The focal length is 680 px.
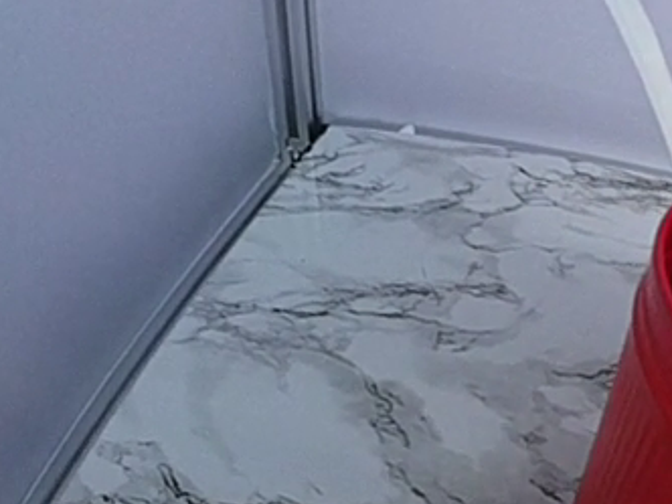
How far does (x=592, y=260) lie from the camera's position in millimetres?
379

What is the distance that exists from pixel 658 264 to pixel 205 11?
0.38m

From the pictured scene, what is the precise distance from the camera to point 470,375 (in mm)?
317

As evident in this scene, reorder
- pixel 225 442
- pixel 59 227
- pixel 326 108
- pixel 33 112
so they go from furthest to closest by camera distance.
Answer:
pixel 326 108, pixel 59 227, pixel 33 112, pixel 225 442

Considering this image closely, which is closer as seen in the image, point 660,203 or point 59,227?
point 59,227

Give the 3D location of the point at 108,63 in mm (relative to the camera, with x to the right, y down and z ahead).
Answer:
(-130, -108, 367)

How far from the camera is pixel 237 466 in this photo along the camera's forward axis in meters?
0.29

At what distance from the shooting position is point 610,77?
467mm

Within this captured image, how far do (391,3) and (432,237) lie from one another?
20.7cm

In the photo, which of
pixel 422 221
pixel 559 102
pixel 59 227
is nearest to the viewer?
pixel 59 227

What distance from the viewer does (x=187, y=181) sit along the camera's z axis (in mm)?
462

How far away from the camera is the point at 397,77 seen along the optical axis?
1.766 ft

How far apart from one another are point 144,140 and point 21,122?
0.342 ft

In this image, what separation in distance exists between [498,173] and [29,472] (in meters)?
0.35

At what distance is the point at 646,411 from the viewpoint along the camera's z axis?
0.456 ft

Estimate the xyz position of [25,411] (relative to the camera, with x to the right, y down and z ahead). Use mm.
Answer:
(-170, 79, 339)

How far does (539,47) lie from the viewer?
477mm

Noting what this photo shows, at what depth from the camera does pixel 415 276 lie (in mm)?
378

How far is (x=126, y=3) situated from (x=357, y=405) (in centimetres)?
25.9

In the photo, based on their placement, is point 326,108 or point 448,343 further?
point 326,108

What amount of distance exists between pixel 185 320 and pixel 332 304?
0.268ft

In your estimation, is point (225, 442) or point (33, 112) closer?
point (225, 442)

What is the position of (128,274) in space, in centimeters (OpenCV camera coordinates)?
(-13.0, 1.1, 41.7)
